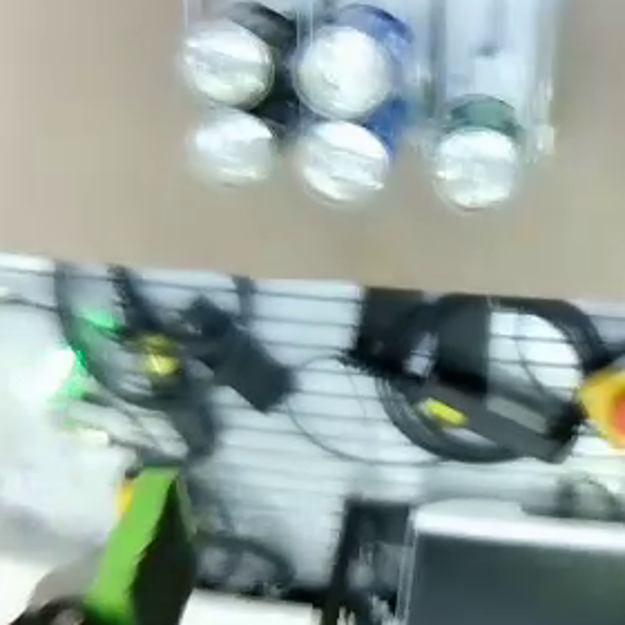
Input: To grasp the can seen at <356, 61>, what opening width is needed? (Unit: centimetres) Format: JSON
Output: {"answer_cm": 5.4}
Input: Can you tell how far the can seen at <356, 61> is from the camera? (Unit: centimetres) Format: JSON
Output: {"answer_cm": 42.9}
